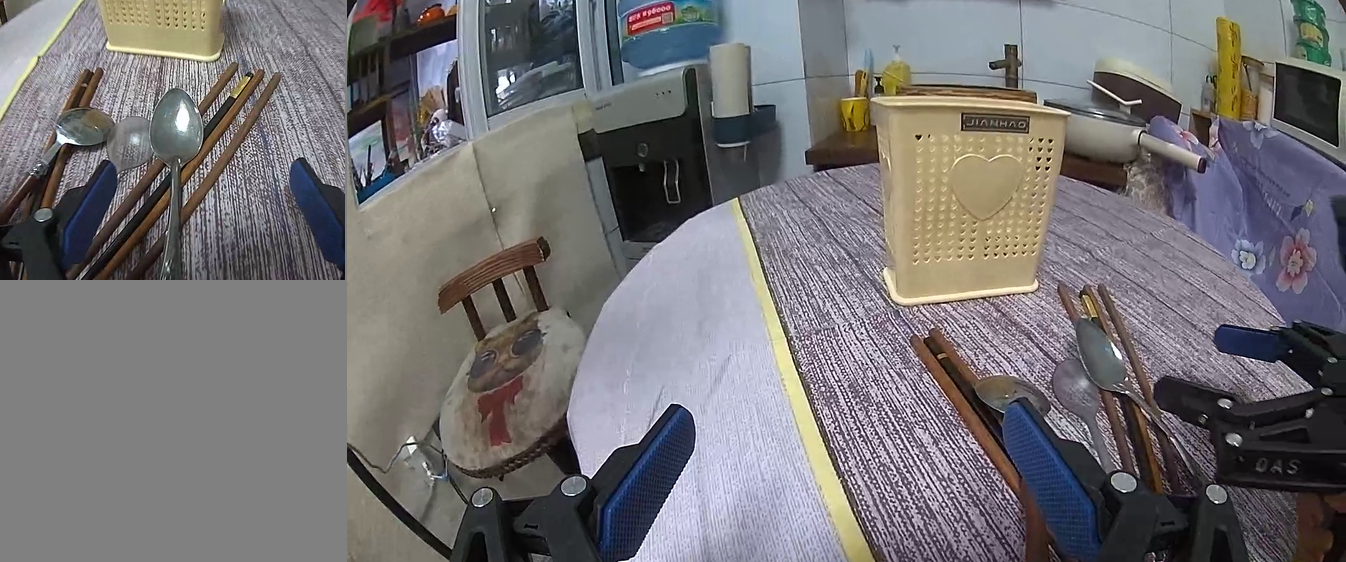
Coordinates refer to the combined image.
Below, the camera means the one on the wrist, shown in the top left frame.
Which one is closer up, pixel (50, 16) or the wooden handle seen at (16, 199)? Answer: The wooden handle seen at (16, 199) is nearer.
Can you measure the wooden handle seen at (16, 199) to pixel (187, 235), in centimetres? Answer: Best guess: 11.8cm.
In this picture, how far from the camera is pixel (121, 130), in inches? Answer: Around 8.0in.
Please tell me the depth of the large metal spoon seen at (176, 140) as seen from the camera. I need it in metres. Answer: It's 0.171m away.
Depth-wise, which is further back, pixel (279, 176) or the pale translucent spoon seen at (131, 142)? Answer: That would be the pale translucent spoon seen at (131, 142).
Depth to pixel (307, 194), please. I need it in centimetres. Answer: Estimated at 9.1cm.
